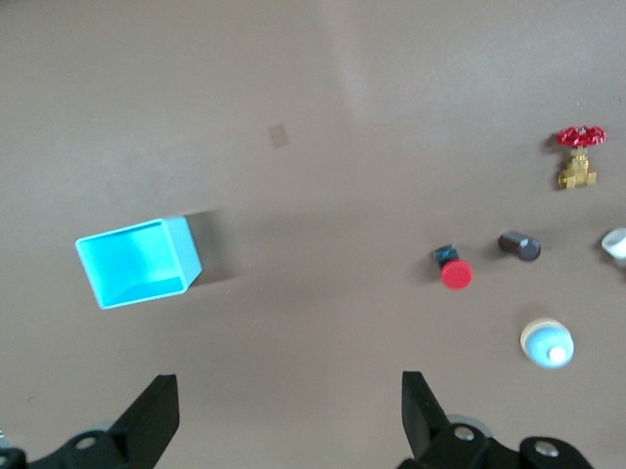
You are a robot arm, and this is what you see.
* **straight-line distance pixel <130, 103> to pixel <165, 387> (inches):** 20.8
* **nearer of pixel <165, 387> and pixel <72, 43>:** pixel <165, 387>
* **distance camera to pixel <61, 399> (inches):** 27.5
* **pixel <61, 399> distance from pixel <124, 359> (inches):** 6.7
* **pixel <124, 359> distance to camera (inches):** 25.9
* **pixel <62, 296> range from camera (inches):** 25.4
